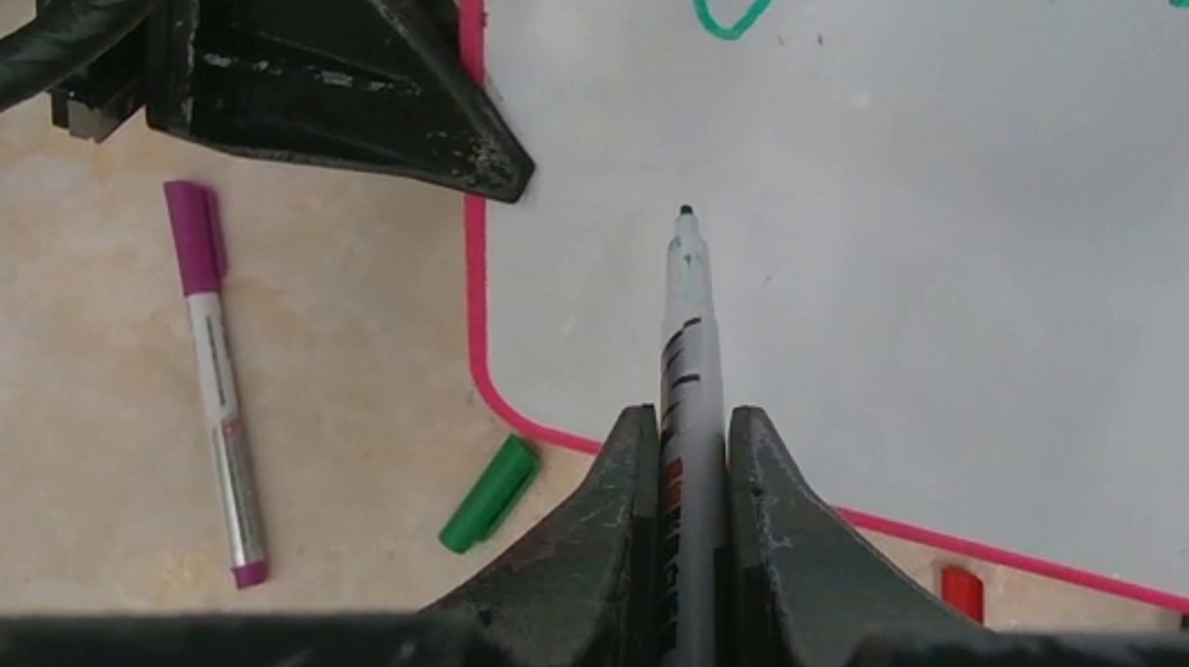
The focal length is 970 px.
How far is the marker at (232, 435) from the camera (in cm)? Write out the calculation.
Actual size ≈ 13.9 cm
Edge pixels: (187, 181), (258, 582)
Apparent size = sqrt((258 - 187)^2 + (582 - 181)^2) = 407 px
Depth = focal length * actual size / apparent size = 970 * 13.9 / 407 = 33.1 cm
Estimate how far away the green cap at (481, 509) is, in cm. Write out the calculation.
Actual size ≈ 4.1 cm
Edge pixels: (453, 549), (528, 446)
Apparent size = sqrt((528 - 453)^2 + (549 - 446)^2) = 127 px
Depth = focal length * actual size / apparent size = 970 * 4.1 / 127 = 31.3 cm
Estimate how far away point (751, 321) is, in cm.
26.3
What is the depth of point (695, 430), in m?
0.122
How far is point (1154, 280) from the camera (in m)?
0.230
